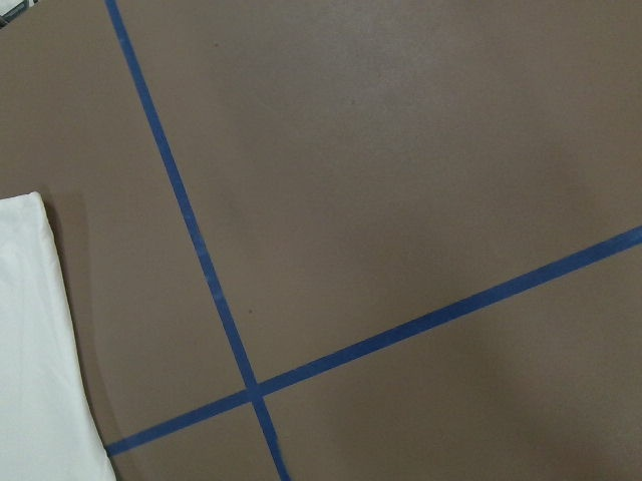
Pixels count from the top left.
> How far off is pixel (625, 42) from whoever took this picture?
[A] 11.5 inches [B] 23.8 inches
A
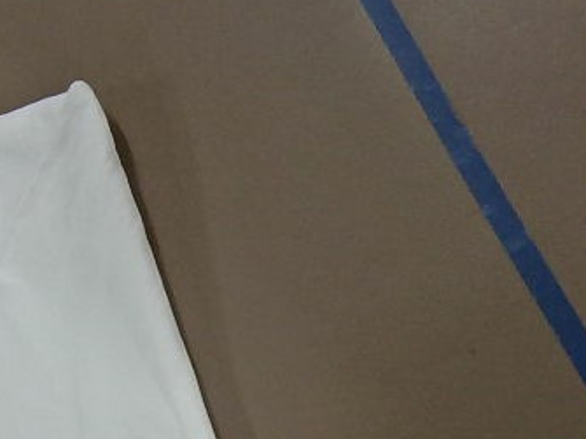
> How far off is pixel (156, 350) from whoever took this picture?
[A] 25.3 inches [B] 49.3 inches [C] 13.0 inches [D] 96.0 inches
C
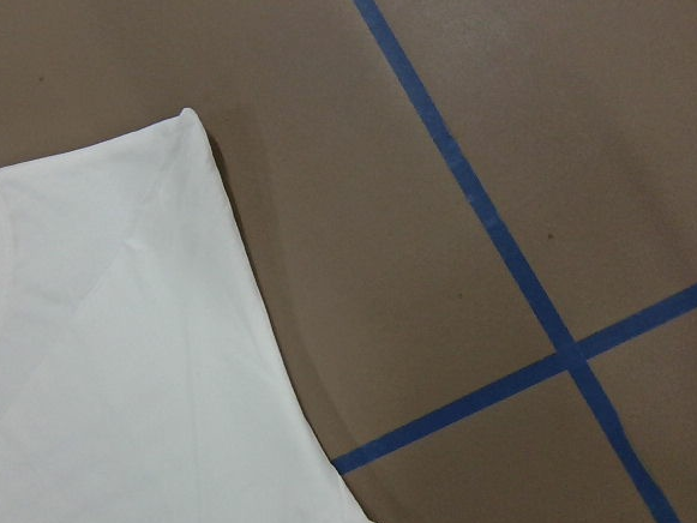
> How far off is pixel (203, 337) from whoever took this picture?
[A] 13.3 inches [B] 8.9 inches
A
